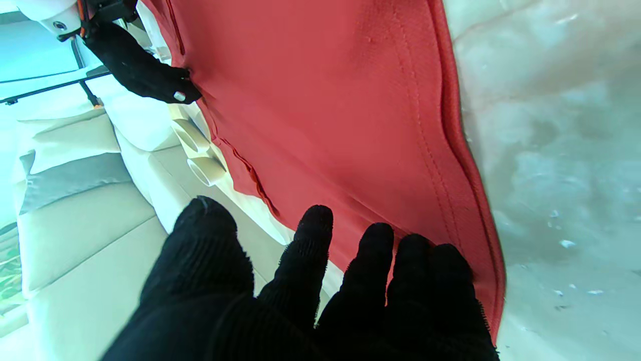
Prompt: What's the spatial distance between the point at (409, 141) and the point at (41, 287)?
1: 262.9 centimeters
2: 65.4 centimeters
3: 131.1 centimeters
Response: 2: 65.4 centimeters

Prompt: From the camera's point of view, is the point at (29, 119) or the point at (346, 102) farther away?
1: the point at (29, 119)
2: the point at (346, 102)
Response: 1: the point at (29, 119)

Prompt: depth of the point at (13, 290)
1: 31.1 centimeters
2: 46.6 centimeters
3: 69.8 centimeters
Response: 2: 46.6 centimeters

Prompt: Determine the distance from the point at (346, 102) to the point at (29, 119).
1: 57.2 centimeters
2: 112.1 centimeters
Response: 2: 112.1 centimeters

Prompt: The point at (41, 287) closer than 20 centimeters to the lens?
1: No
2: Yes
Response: 1: No

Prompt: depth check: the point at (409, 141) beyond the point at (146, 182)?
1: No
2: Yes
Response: 1: No

